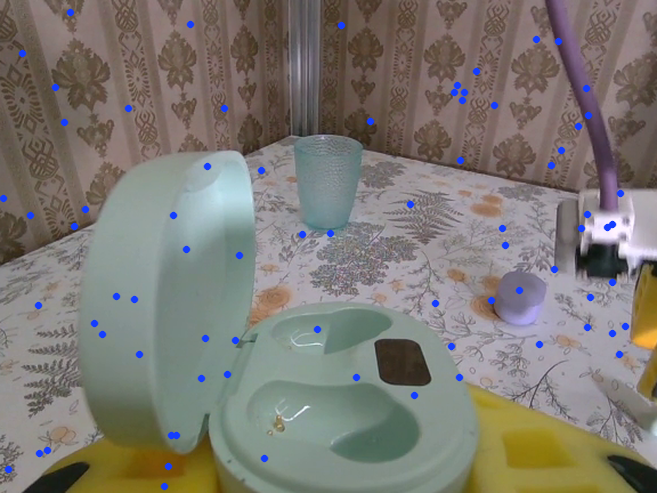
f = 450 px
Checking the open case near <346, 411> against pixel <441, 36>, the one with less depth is the open case near <346, 411>.
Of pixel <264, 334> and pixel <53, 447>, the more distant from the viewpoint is pixel <53, 447>.
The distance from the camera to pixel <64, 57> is 47.0cm.
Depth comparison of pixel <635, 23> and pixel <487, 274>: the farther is pixel <635, 23>.
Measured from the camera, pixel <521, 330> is 38.5cm away.
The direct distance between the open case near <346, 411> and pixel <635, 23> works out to 72.8cm.
